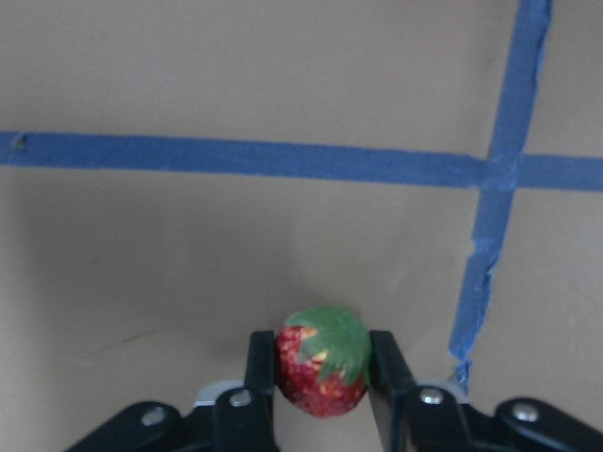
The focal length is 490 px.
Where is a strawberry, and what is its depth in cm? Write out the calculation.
Pixel: (324, 346)
Edge pixels: (321, 307), (327, 415)
Size in pixels = √((327 - 321)² + (415 - 307)²) = 108 px
Actual size ≈ 3.0 cm
Depth = focal length × actual size / size in pixels = 490 × 3.0 / 108 = 13.6 cm
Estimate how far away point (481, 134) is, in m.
0.135
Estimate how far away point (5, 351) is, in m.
0.164
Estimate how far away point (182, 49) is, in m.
0.128
